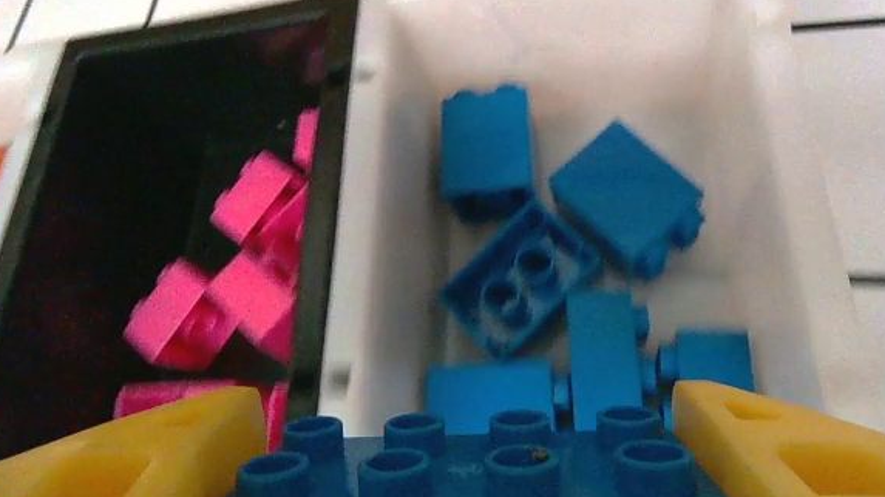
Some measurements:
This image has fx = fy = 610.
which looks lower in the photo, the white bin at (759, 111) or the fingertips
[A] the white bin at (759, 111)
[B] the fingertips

B

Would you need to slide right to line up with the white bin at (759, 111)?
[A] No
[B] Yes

B

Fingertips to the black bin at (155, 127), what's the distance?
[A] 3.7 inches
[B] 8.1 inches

B

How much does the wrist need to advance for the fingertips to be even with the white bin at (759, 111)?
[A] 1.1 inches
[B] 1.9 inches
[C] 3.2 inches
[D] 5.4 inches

C

